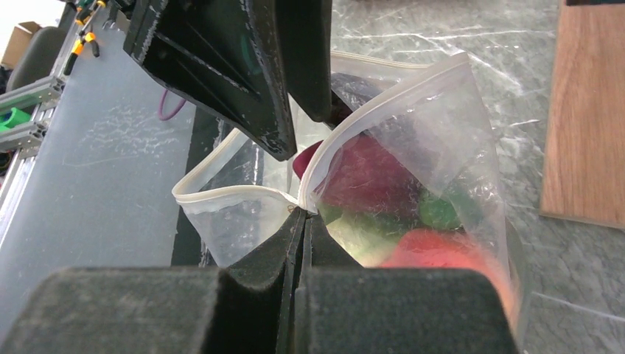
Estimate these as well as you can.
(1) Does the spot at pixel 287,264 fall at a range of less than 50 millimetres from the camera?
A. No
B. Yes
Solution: A
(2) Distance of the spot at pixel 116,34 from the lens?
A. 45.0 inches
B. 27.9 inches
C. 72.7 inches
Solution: B
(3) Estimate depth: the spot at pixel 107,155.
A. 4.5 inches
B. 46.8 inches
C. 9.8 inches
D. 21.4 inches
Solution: D
